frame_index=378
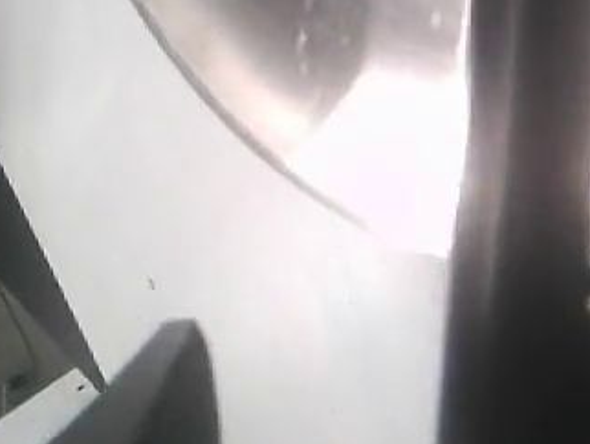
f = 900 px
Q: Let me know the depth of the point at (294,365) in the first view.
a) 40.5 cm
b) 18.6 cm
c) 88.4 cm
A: b
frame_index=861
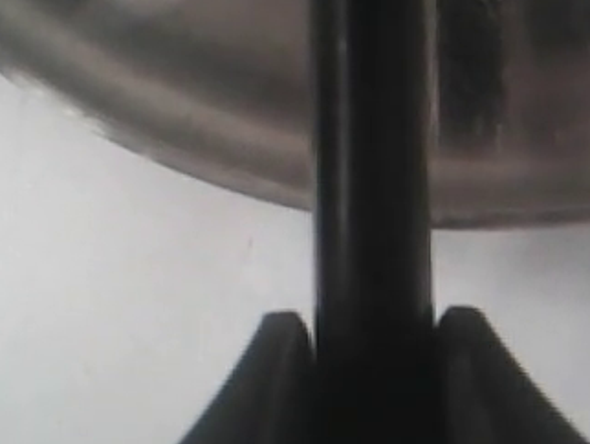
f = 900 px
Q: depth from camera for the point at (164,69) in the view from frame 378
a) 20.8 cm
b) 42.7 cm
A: a
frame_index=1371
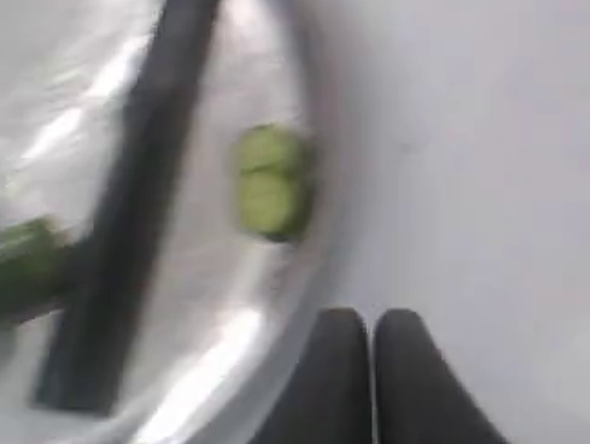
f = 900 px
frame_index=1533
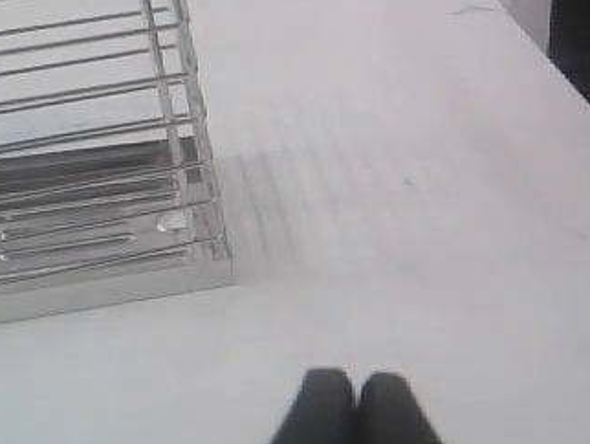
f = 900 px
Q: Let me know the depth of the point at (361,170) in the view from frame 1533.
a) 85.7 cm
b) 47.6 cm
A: b
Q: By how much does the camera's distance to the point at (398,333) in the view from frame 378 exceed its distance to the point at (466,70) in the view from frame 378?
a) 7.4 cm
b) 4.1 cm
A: b
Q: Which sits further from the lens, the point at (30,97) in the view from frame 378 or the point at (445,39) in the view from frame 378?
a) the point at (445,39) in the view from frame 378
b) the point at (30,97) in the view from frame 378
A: b
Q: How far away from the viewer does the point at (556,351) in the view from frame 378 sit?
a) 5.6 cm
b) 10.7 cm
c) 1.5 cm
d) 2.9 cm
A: b
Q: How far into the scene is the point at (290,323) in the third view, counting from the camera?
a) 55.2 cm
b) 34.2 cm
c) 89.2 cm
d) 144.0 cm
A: b
